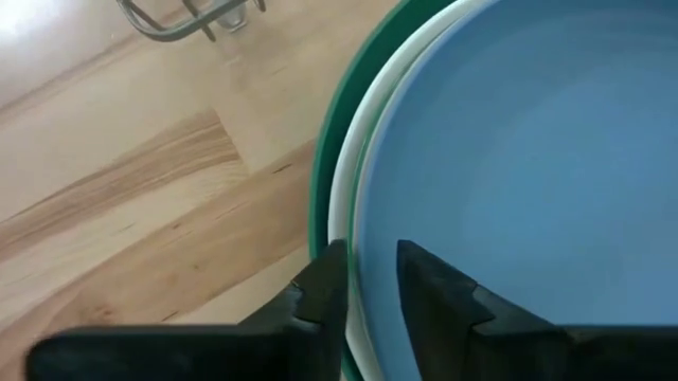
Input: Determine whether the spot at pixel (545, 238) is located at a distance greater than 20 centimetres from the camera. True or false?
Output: false
